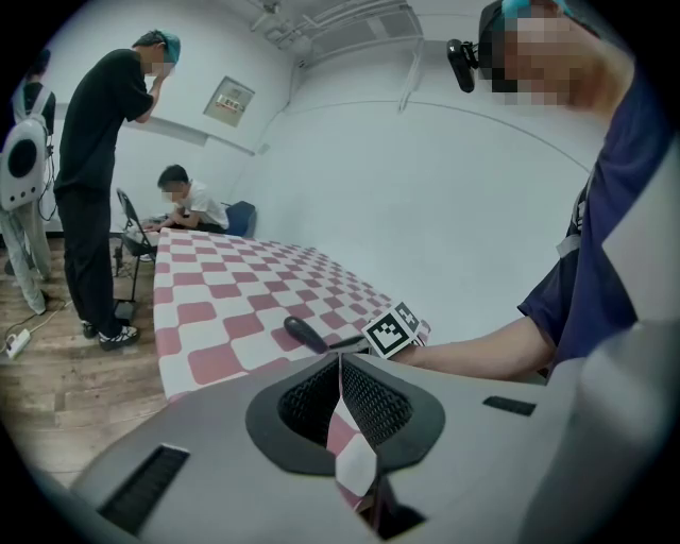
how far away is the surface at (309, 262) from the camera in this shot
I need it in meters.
0.923
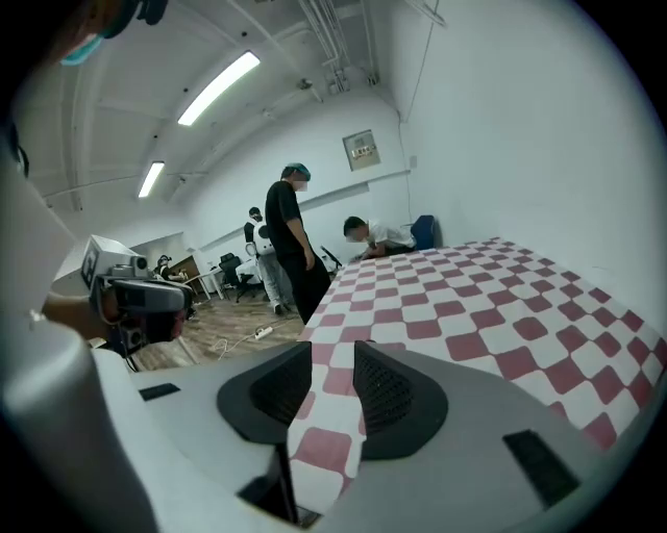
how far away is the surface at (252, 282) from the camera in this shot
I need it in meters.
3.582
